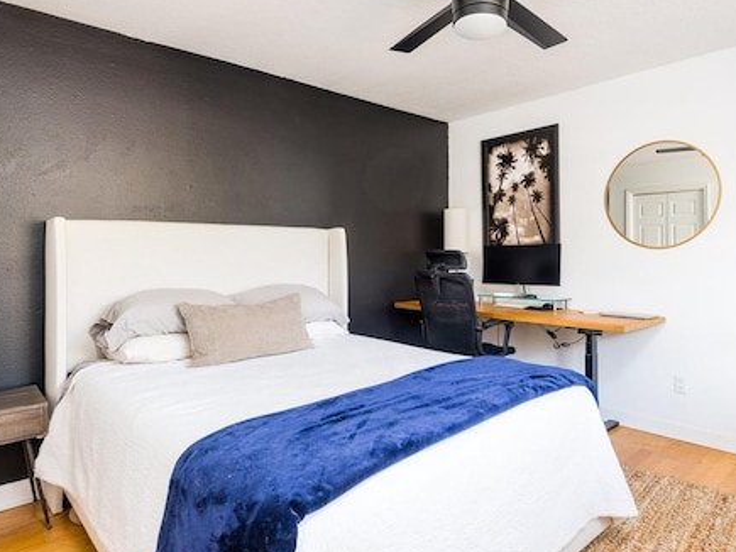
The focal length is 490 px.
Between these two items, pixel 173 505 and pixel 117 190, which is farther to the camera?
pixel 117 190

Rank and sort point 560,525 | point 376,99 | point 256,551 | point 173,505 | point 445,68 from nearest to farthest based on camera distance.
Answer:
point 256,551 → point 173,505 → point 560,525 → point 445,68 → point 376,99

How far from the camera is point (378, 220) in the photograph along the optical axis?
4.11m

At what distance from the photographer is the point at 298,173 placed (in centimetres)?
362

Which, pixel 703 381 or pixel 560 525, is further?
pixel 703 381

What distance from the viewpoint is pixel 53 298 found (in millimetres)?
2532

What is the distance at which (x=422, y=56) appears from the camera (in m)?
3.04

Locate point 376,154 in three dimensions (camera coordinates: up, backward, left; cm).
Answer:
(101, -407, -9)

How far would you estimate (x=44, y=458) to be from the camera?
2.35m

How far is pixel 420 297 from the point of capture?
136 inches

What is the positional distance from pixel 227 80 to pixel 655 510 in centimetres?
342

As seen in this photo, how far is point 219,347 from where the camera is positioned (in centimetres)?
247

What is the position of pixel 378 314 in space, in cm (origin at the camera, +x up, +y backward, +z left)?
(-31, -411, -10)

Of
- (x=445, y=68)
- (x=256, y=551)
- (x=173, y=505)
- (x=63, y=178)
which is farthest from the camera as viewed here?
(x=445, y=68)

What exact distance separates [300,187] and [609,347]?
253cm

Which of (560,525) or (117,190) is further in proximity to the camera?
(117,190)

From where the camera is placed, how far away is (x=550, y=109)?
373 cm

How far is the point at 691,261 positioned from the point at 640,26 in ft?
4.87

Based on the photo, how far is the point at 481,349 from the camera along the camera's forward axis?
3.21 meters

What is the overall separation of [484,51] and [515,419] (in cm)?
228

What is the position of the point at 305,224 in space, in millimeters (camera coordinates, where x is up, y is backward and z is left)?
(386, -3672, 443)

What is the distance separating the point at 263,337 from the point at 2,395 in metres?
1.19

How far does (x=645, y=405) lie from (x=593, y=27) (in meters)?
2.45
